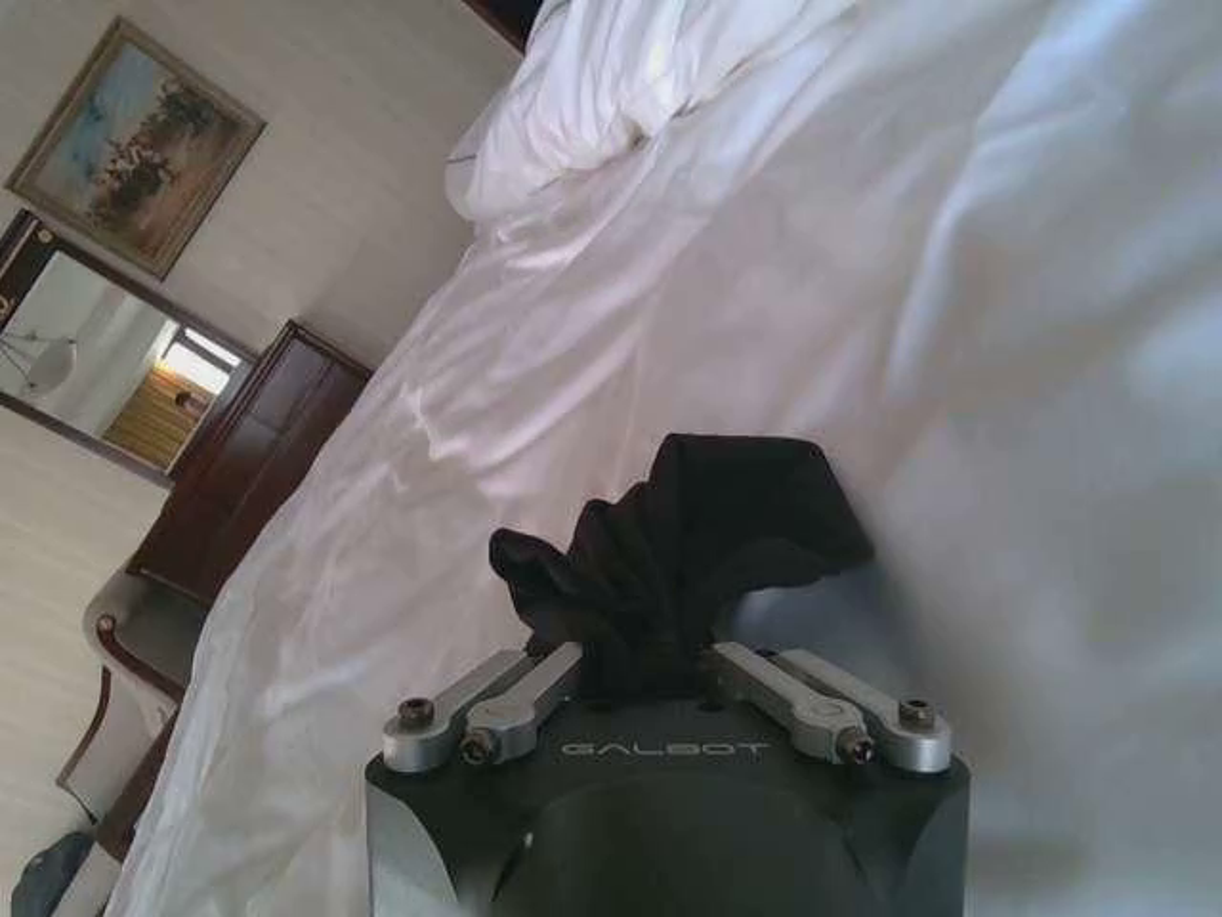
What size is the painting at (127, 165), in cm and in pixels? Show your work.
Physical span ≈ 77.5 cm
Endpoints: (84, 232), (190, 70)
Apparent span = sqrt((190 - 84)^2 + (232 - 70)^2) = 194 px
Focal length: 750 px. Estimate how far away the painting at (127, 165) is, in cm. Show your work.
Depth = focal length * physical span / apparent span = 750 * 77.5 / 194 = 299.6 cm
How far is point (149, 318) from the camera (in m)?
3.083
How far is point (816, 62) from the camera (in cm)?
40.9
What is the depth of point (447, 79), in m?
3.291
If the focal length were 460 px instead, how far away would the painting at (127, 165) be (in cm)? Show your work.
Depth = focal length * physical span / apparent span = 460 * 77.5 / 194 = 183.8 cm
